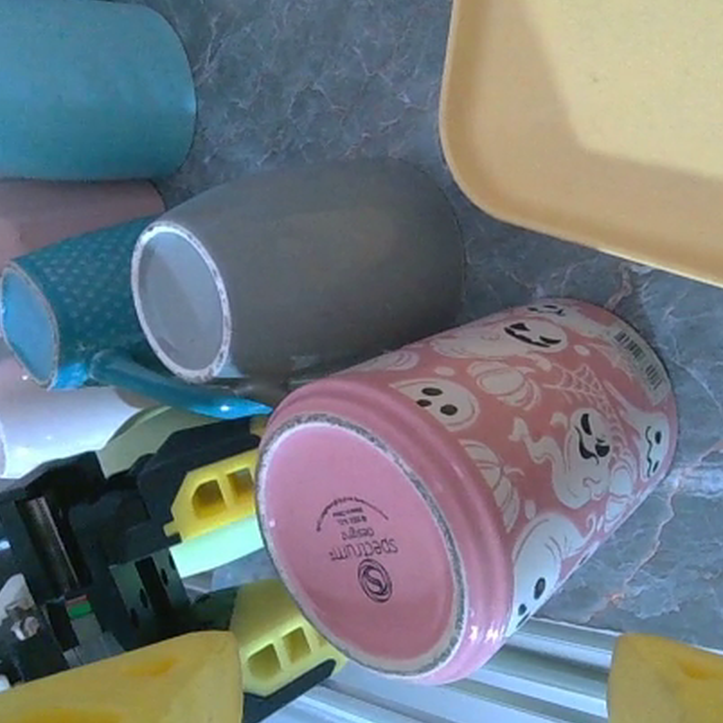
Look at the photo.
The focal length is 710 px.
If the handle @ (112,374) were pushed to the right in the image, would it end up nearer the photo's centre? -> Yes.
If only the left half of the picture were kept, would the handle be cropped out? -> No.
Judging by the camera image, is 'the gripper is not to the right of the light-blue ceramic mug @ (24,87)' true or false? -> False.
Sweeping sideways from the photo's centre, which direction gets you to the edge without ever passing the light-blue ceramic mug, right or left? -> Right.
